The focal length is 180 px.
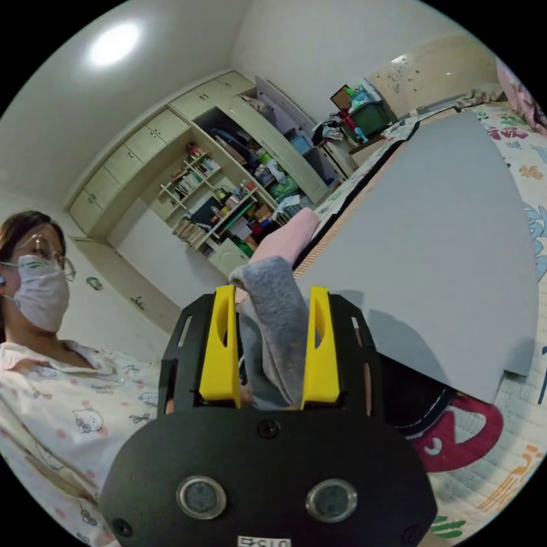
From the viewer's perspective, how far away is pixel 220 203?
8.947ft

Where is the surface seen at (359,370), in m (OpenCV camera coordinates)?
(0.036, 0.039, 0.063)

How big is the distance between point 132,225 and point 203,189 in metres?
1.376

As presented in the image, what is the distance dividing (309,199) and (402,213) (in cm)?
265.8

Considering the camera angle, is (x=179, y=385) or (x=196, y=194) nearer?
(x=179, y=385)

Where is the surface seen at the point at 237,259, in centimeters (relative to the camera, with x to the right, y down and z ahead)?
(-52.2, -21.3, 259.9)

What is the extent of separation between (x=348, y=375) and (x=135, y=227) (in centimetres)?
357.2

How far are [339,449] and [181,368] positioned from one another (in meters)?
0.065

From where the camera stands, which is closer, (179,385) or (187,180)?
(179,385)

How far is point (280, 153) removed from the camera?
2.489m

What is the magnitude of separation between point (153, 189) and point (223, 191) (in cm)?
123.2

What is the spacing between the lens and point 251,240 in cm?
286.3

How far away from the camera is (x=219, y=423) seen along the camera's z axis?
0.041m

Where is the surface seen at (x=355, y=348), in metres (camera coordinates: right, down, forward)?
(0.037, 0.033, 0.072)

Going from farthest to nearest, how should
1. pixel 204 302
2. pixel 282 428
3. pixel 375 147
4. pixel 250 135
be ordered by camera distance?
pixel 250 135 → pixel 375 147 → pixel 204 302 → pixel 282 428

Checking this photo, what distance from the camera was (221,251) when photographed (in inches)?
99.27

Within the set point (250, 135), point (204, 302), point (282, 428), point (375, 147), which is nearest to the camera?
point (282, 428)

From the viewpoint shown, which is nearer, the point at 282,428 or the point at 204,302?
the point at 282,428

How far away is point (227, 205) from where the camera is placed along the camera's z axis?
2590 mm

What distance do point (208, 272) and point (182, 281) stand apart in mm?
513

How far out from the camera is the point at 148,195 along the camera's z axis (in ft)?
8.376

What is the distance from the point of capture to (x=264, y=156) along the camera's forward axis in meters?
2.508

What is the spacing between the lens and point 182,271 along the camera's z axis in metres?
2.954
